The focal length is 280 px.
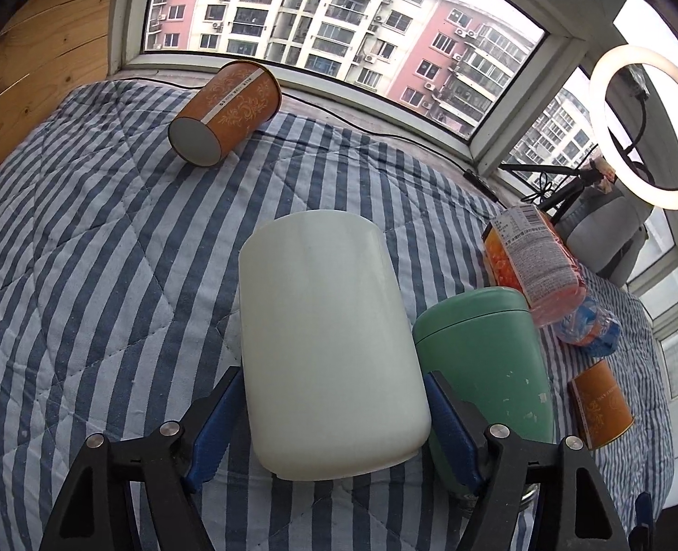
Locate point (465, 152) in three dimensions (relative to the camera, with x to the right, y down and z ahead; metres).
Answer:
(0.212, -0.210, 0.415)

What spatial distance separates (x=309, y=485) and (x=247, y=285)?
9.5 cm

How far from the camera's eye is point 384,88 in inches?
15.26

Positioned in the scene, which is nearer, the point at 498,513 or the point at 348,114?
the point at 498,513

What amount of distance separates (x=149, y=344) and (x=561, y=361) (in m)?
0.353

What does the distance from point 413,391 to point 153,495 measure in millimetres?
81

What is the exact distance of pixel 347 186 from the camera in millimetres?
229

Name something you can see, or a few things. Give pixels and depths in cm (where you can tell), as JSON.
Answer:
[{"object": "cream white cup", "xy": [329, 335], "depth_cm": 8.3}, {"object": "green flask", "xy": [486, 363], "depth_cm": 11.3}, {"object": "striped quilt", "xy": [80, 257]}, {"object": "orange patterned cup", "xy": [228, 114], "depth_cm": 15.7}]

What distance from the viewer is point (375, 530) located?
0.098 meters

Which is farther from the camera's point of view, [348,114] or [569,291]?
[348,114]

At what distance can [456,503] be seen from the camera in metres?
0.116

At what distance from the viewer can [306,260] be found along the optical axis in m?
0.094

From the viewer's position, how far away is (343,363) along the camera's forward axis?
7.9cm

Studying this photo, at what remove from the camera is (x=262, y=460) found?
74mm

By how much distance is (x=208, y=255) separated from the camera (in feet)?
0.494

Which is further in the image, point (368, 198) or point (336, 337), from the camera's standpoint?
point (368, 198)

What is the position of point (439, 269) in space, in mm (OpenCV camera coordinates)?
(79, -5, 215)

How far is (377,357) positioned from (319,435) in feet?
0.094
